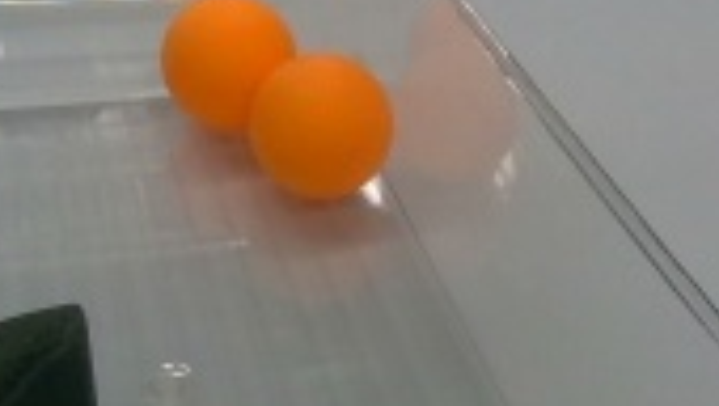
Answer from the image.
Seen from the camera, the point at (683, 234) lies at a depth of 28.4 cm.
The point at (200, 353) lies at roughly 22.7 cm from the camera.
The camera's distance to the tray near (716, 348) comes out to 13.8 cm.
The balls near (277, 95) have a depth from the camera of 25.2 cm.
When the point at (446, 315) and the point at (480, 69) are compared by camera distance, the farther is the point at (446, 315).
